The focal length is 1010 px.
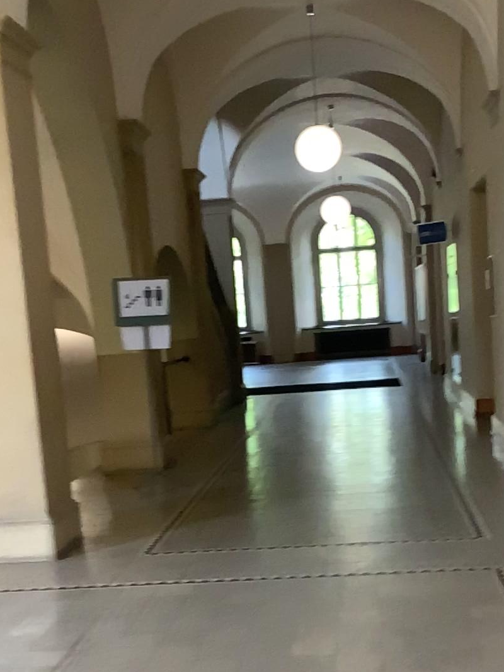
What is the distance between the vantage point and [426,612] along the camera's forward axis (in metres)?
4.72

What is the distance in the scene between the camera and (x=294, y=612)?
481cm

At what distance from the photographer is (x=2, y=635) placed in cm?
465

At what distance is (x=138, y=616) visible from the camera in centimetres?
485

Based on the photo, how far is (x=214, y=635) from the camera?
4524mm
